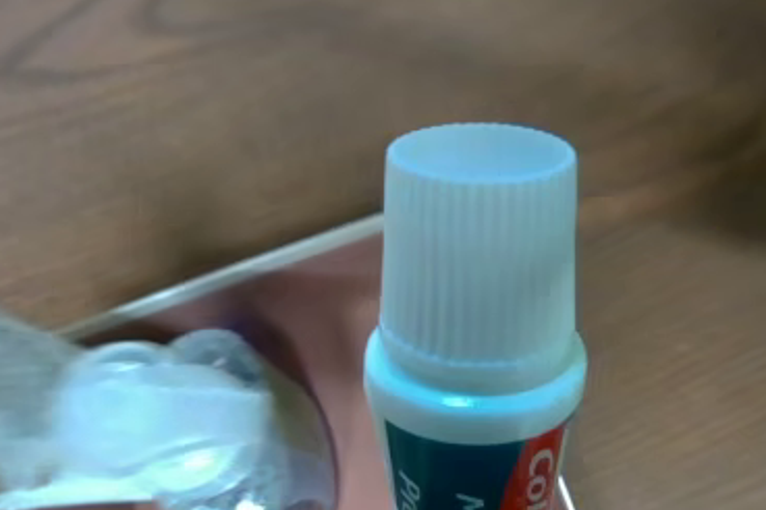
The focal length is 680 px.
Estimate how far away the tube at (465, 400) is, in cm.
5.9
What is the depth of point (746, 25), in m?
0.386
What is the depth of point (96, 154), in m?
0.386
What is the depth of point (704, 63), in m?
0.380
